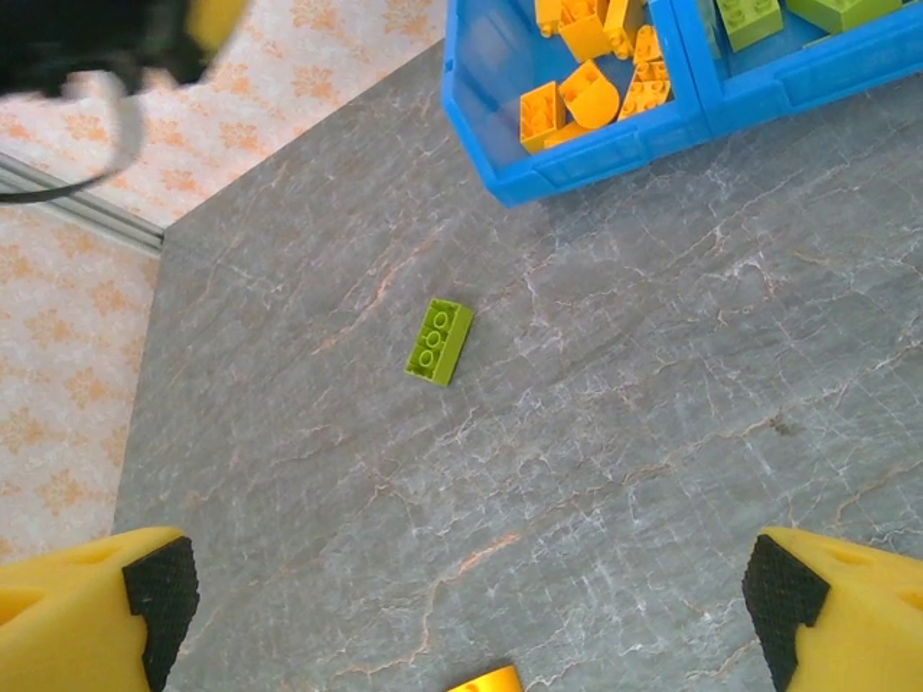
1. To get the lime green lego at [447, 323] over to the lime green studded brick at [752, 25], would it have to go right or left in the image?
right
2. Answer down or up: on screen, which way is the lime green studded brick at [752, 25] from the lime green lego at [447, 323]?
up
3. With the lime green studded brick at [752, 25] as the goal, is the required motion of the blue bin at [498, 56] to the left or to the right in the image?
right
